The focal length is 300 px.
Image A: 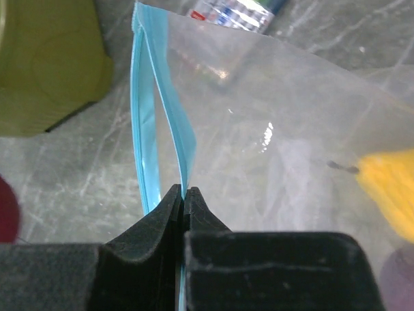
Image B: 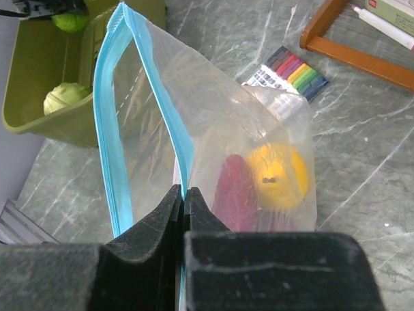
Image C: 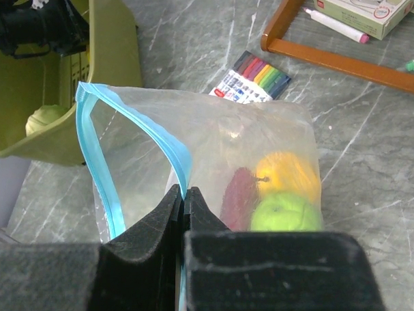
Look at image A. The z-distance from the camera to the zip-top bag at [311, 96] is 30 cm.
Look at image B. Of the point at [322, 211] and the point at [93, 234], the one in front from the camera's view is the point at [322, 211].
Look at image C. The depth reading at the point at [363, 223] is 37 cm.
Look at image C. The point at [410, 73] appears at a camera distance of 38 cm.
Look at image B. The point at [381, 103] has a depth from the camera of 39 cm.
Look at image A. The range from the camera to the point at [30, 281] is 3 cm.
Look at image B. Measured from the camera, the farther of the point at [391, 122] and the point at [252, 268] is the point at [391, 122].
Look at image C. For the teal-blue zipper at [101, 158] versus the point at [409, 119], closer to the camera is the teal-blue zipper at [101, 158].
